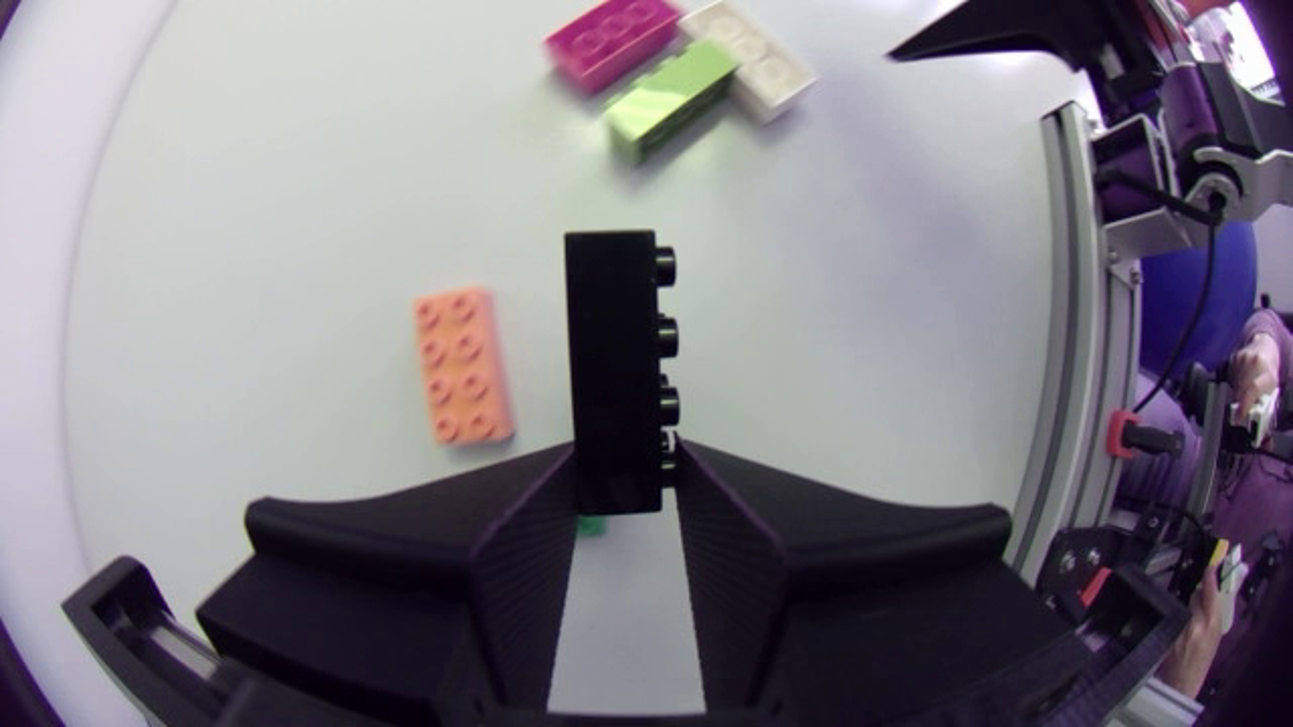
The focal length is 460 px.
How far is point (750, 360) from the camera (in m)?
0.194
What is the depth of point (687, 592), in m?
0.189
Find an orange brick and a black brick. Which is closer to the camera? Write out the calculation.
Orange brick: at (463, 364), depth ≈ 17.6 cm
Black brick: at (617, 374), depth ≈ 11.3 cm
Comparison: 11.3 < 17.6
Answer: black brick
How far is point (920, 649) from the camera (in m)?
0.033
